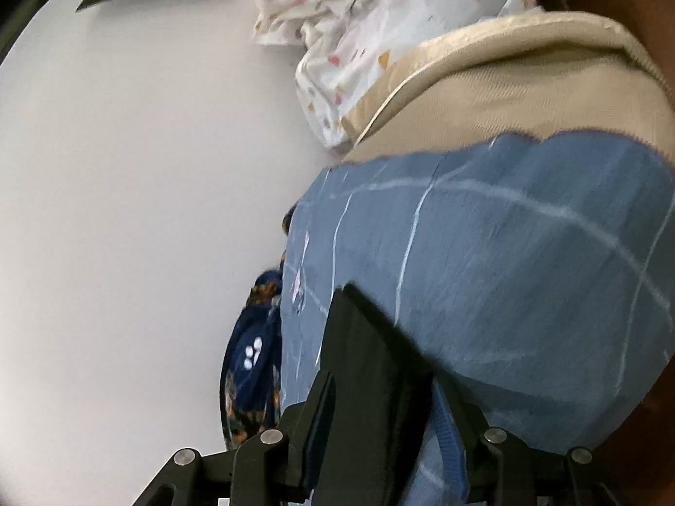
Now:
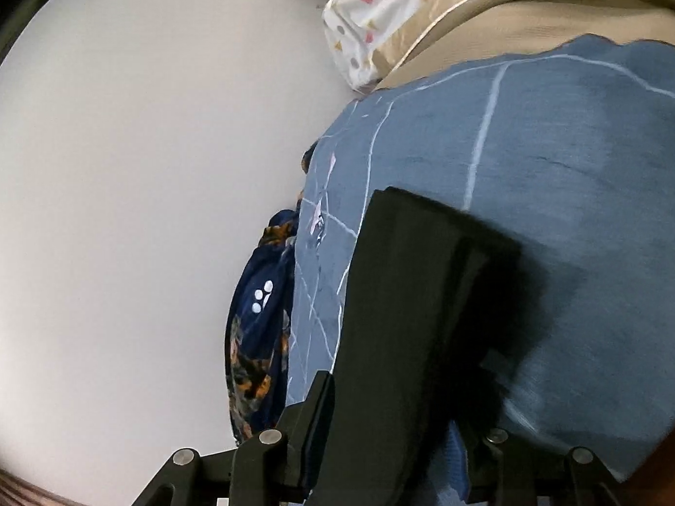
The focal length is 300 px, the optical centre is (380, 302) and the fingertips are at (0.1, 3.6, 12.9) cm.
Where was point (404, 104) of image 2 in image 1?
[358, 202]
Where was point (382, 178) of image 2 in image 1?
[343, 272]
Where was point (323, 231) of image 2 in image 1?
[302, 301]
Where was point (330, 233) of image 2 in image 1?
[308, 306]
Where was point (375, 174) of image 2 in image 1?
[338, 265]
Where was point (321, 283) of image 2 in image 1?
[303, 349]
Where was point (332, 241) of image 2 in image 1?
[310, 314]
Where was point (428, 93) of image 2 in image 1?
[375, 195]
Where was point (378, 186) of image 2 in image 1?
[340, 281]
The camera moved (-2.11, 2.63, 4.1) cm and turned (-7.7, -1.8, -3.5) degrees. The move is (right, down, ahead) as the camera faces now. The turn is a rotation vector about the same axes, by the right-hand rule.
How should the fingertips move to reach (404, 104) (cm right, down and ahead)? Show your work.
Match in image 1: (358, 202)
Lens distortion: too large to triangulate
Depth ≈ 17.1 cm
Right of the camera ≈ 1.6 cm
Down from the camera ≈ -13.5 cm
Offset = (right, down, depth) − fingertips = (1.6, -13.5, 17.1) − (0.1, 3.6, 12.9) = (1.5, -17.1, 4.2) cm
Between the fingers? no
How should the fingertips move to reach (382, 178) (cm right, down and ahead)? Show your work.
Match in image 1: (343, 272)
Lens distortion: too large to triangulate
Depth ≈ 19.0 cm
Right of the camera ≈ 0.1 cm
Down from the camera ≈ -8.4 cm
Offset = (right, down, depth) − fingertips = (0.1, -8.4, 19.0) − (0.1, 3.6, 12.9) = (0.0, -12.0, 6.1) cm
Between the fingers? no
